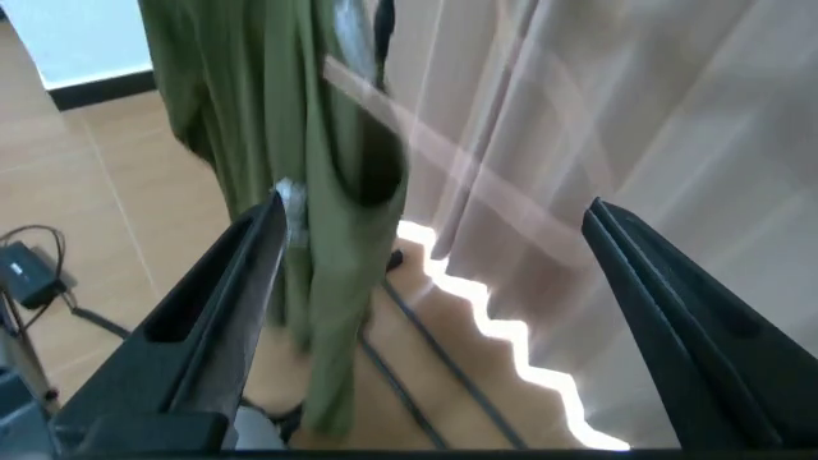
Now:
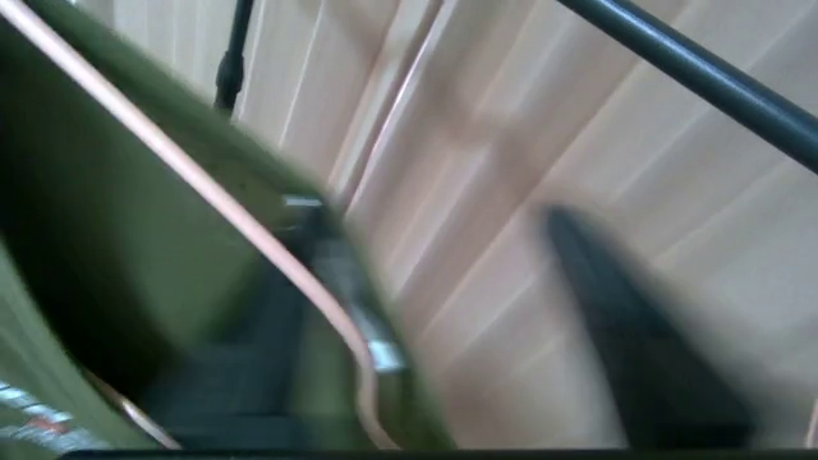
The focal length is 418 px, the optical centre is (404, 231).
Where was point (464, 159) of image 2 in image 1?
[607, 65]
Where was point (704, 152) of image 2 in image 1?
out of view
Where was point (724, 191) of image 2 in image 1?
out of view
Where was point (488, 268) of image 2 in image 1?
[639, 179]
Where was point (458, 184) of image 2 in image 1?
[601, 93]
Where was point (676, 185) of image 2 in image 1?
out of view
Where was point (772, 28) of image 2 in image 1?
out of view
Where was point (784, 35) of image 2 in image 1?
out of view
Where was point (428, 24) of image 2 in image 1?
out of view
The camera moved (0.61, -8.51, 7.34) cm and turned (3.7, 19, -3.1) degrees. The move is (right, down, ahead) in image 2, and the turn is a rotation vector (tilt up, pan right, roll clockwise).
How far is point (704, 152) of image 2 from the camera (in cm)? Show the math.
Match in image 1: out of view, so can't triangulate
Estimated depth ≈ 44.7 cm
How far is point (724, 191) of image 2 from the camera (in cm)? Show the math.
Match in image 1: out of view, so can't triangulate
Estimated depth ≈ 45.3 cm
